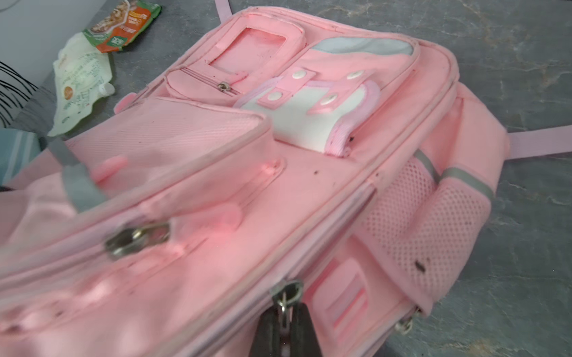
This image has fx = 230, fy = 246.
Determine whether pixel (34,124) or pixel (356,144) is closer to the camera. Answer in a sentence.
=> Pixel (356,144) is closest.
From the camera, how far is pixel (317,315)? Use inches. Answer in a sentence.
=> That's 3.7 inches.
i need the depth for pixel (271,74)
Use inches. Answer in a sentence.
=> It's about 9.5 inches away.
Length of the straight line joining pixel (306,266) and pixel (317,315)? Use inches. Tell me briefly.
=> Best guess: 0.9 inches.
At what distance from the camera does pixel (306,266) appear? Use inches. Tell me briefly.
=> About 3.5 inches from the camera.
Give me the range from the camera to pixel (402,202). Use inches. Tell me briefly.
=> Estimated at 4.9 inches.
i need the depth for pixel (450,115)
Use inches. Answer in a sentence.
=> The depth is 6.6 inches.
